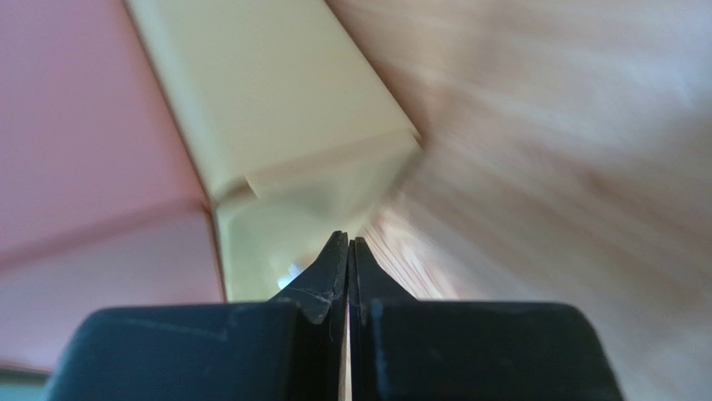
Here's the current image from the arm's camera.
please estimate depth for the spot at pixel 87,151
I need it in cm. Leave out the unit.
10.4
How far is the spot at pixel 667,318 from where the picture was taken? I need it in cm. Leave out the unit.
7.6
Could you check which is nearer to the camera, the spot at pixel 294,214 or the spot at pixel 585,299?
spot at pixel 585,299
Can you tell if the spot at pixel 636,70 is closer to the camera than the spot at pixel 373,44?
Yes.
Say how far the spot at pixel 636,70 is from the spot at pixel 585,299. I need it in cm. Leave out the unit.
5.6
